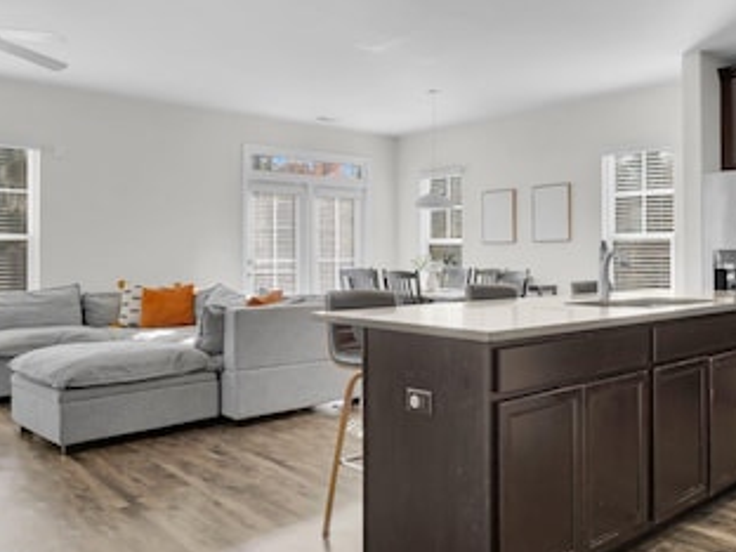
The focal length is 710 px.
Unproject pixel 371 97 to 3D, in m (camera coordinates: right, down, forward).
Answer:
(0.07, -1.84, 7.31)

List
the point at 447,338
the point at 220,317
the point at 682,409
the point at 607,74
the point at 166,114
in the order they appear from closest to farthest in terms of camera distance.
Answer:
the point at 447,338
the point at 682,409
the point at 220,317
the point at 607,74
the point at 166,114

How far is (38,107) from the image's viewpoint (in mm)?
7147

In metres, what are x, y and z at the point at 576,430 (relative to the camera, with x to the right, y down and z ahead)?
(0.71, 0.52, 2.32)

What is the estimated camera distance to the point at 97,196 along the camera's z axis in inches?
294

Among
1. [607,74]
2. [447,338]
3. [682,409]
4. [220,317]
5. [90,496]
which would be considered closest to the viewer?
[447,338]

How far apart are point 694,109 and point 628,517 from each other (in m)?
3.79

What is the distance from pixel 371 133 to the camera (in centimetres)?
947

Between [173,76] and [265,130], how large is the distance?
1.96 m

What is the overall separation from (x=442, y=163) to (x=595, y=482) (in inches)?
272

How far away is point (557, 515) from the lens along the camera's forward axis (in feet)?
7.49

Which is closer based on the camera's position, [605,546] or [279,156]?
[605,546]

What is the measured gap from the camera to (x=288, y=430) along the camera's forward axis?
15.9ft

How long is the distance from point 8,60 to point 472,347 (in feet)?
18.6

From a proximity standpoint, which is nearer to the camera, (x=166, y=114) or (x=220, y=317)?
(x=220, y=317)

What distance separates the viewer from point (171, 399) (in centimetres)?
488

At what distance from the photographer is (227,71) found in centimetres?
647

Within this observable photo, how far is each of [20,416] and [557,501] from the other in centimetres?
389

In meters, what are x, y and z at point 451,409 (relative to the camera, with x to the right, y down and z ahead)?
(0.27, 0.41, 2.20)

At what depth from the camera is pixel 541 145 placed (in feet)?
25.1

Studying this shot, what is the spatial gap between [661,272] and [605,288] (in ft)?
12.4

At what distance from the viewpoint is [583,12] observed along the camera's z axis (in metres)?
4.50
